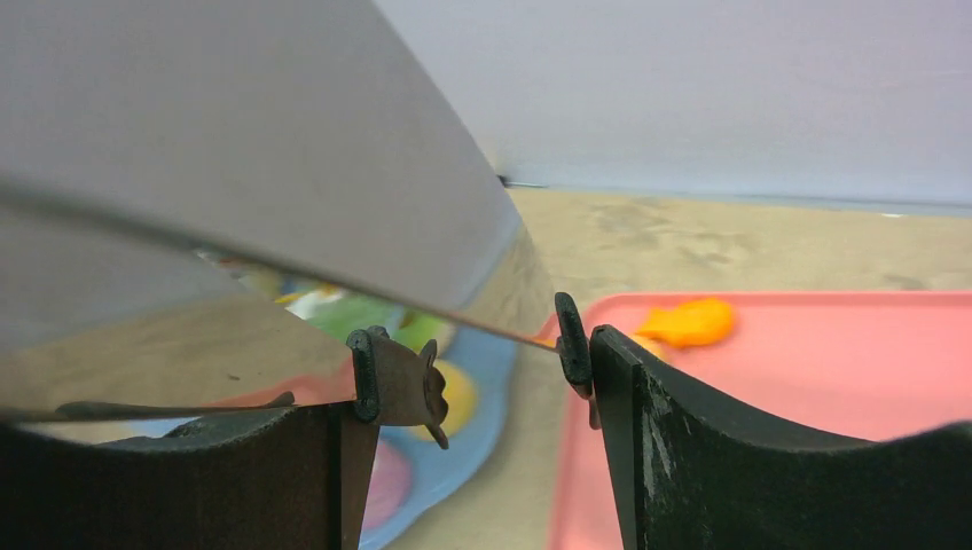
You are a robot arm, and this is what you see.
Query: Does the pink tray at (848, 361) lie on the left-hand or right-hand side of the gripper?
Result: right
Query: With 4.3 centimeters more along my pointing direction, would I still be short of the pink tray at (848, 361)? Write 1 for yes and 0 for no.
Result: 1
